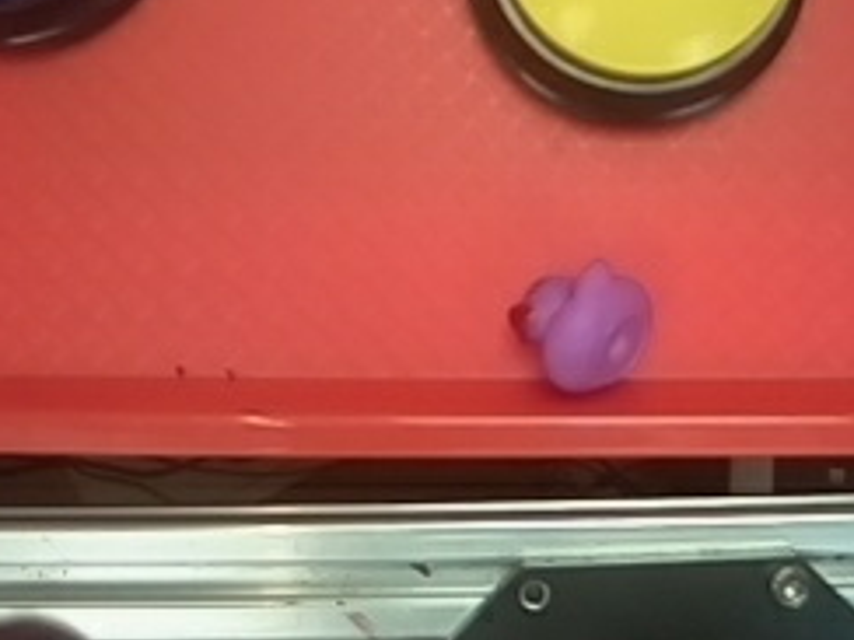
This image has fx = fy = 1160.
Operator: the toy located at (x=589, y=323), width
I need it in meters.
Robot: about 0.03 meters
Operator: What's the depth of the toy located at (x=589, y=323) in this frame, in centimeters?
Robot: about 27 centimeters
